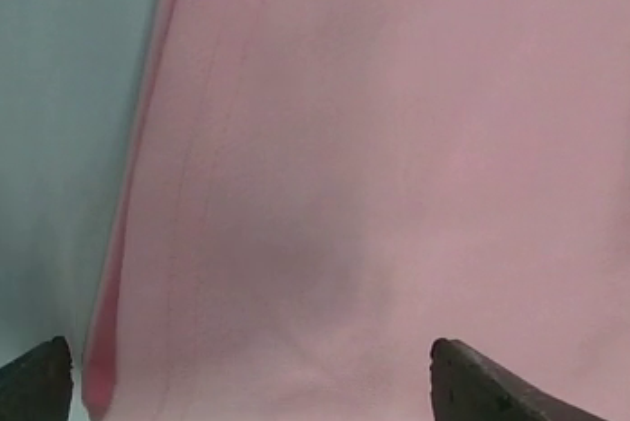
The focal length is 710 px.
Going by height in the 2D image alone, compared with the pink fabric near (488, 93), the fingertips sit lower.
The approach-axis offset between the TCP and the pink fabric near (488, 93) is 5.5 cm.
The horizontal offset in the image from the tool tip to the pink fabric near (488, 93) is 5.6 cm to the right.
